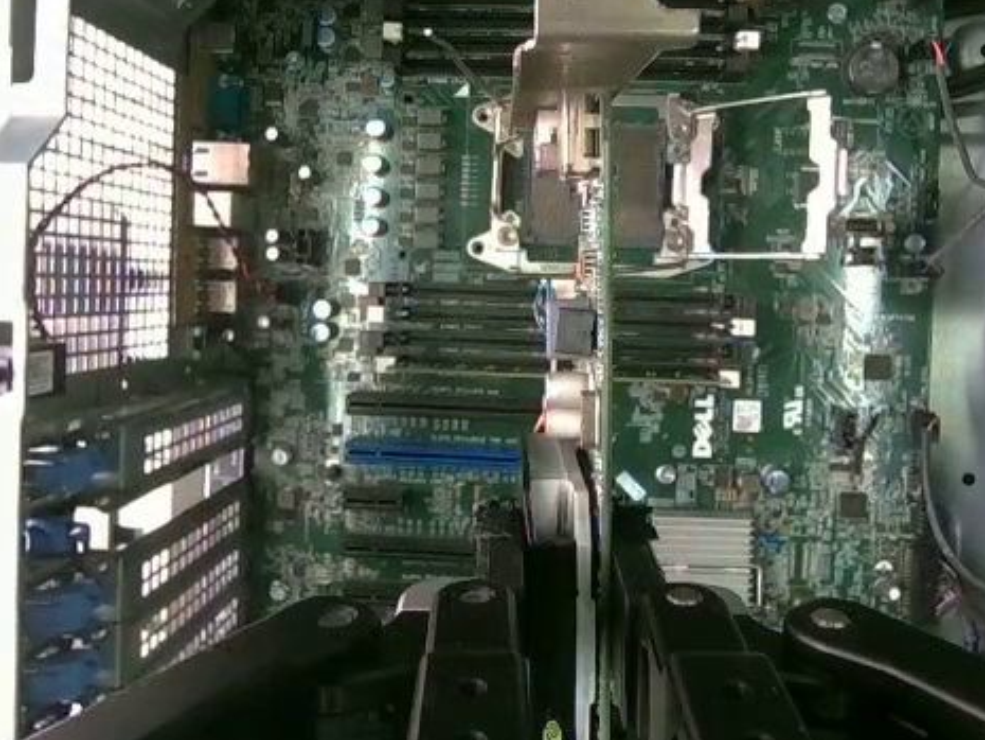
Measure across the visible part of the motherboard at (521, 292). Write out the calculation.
True span ≈ 30.1 cm
Edges: (203, 287), (930, 299)
Span in the image = √((930 - 203)² + (299 - 287)²) = 727 px
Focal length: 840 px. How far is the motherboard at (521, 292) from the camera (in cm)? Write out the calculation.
Depth = focal length · true span / span in the image = 840 · 30.1 / 727 = 34.8 cm
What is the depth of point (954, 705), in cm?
8.4
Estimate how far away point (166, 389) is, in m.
0.306
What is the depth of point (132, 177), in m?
0.292
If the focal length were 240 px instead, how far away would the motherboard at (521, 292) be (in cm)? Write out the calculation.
Depth = focal length · true span / span in the image = 240 · 30.1 / 727 = 9.9 cm
